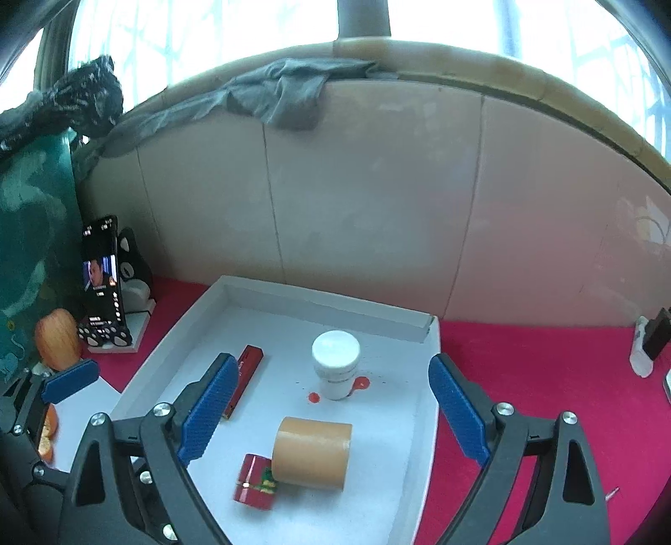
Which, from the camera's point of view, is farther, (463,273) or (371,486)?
(463,273)

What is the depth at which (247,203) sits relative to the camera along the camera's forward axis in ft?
0.836

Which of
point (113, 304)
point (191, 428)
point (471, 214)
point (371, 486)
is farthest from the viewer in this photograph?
point (113, 304)

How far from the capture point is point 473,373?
225 mm

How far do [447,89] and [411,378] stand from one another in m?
0.263

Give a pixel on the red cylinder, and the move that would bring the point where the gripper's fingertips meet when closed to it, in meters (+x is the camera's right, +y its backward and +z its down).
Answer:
(256, 482), offset (-0.053, -0.003, 0.100)

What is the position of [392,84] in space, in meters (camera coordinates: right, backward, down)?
(0.049, -0.161, -0.163)

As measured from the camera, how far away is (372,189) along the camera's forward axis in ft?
0.728

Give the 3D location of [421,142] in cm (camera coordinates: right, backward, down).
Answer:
(7.5, -18.6, -11.9)

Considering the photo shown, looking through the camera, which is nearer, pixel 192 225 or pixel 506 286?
pixel 506 286

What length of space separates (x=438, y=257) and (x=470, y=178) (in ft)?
0.285

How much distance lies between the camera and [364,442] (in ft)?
0.594

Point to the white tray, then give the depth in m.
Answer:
(423,403), 0.192 m

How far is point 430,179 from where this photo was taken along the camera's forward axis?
204 mm

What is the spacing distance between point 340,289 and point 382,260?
62mm

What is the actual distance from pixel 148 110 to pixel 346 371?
1.236ft

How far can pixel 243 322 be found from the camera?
288 mm

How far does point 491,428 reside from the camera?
0.060 meters

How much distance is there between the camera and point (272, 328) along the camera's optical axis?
282 millimetres
